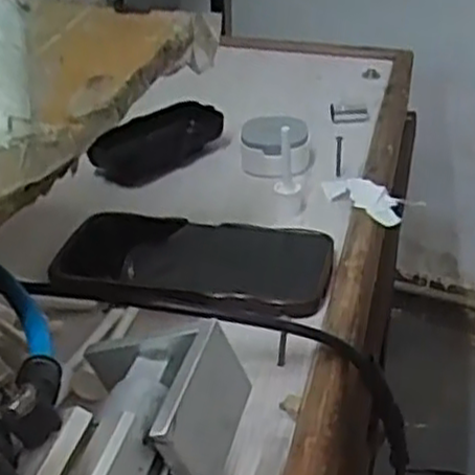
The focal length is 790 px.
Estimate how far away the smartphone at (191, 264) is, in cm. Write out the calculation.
Opposite edges: (59, 252), (330, 277)
Real span parallel to the image plane ≈ 17.2 cm
Span in pixels = √((330 − 59)² + (277 − 252)²) = 272 px
Depth = focal length × real span / span in pixels = 790 × 17.2 / 272 = 50.0 cm
